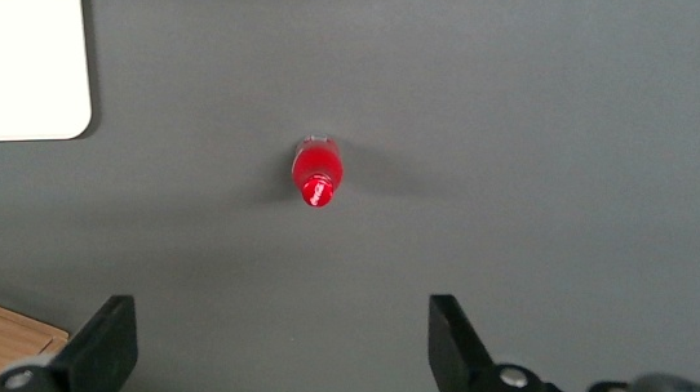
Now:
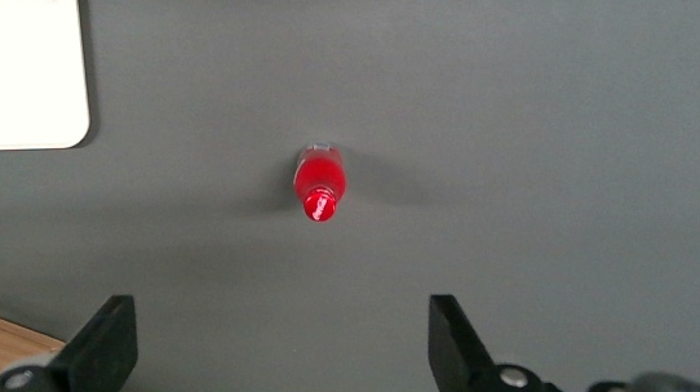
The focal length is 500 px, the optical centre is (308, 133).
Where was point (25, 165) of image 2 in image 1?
[27, 156]
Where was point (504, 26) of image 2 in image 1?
[497, 21]
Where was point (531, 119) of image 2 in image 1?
[524, 112]
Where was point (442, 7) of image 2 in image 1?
[437, 2]
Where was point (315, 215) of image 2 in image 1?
[313, 201]
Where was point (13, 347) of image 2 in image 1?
[17, 335]
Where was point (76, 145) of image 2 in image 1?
[78, 136]
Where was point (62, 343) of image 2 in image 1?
[65, 335]
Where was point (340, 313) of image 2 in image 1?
[337, 303]
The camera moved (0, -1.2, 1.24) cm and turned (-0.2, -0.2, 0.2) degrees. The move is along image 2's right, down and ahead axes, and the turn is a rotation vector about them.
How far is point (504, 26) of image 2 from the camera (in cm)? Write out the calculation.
In image 1: (497, 21)
Lens distortion: small
With the camera's turn undone = (497, 21) rotated by (0.2, 0.2, -0.2) degrees = (499, 18)
Disparity in y = 18 - 26 = -8 px, too small to triangulate
Estimated depth ~ 58.1 cm
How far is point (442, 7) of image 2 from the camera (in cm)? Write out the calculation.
In image 1: (437, 2)
Lens distortion: small
With the camera's turn undone = (437, 2) rotated by (0.2, 0.2, -0.2) degrees = (439, 0)
Disparity in y = 0 - 7 = -7 px, too small to triangulate
Estimated depth ~ 57.8 cm
